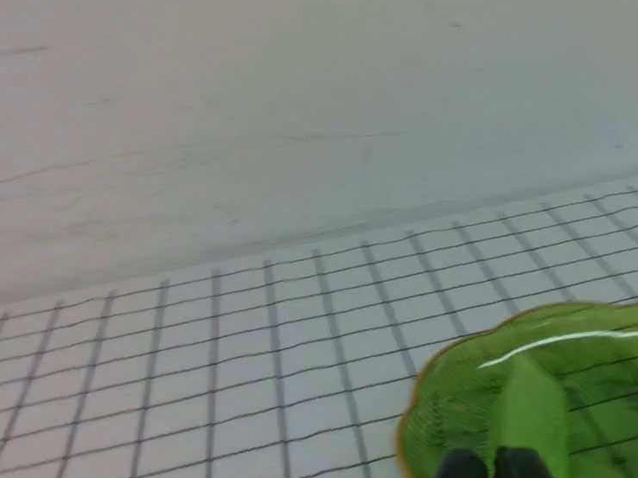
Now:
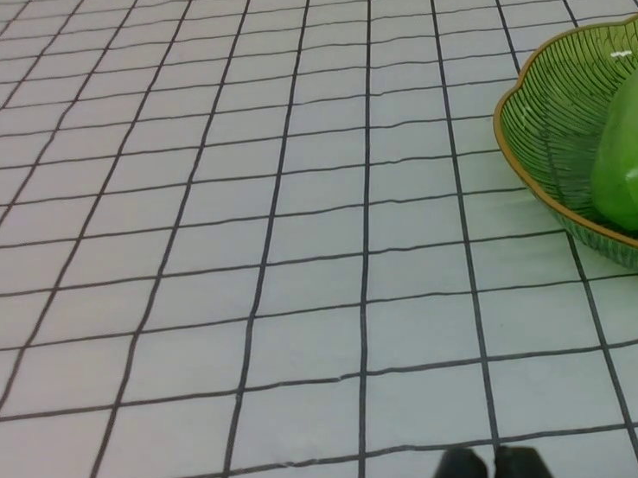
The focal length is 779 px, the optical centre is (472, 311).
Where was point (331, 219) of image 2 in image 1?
out of view
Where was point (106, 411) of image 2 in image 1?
out of view
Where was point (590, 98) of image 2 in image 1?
[476, 399]
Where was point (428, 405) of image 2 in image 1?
out of view
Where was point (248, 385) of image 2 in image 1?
out of view
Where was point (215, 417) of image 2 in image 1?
out of view
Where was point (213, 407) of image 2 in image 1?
out of view
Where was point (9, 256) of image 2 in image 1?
out of view
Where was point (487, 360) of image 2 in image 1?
out of view
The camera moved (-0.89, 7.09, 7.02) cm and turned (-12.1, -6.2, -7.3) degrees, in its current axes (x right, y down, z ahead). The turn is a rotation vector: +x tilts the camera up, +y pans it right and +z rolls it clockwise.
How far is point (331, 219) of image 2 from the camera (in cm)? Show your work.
Same point in image 1: out of view, so can't triangulate
Depth by eye ≈ 38.3 cm
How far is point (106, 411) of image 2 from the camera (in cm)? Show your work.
Same point in image 1: out of view, so can't triangulate
Depth by eye ≈ 29.8 cm
